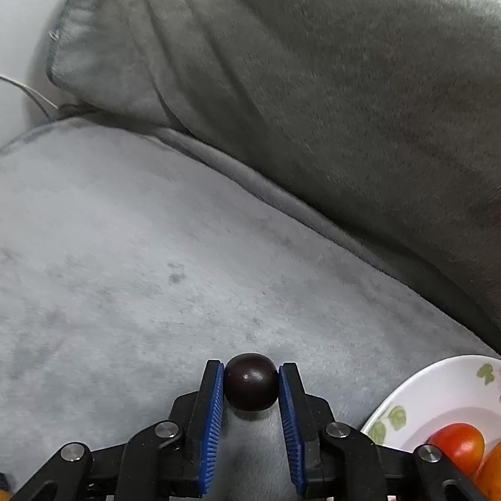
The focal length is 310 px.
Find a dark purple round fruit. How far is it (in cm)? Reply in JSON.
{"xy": [250, 388], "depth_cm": 11.8}
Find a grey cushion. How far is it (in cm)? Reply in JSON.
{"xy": [396, 127], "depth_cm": 12.5}
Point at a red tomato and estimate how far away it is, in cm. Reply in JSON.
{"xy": [463, 446], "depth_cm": 10.3}
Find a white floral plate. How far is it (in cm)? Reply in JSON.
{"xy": [466, 393], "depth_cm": 12.6}
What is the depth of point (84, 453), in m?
0.064
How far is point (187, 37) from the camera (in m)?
0.161
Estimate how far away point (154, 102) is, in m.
0.234
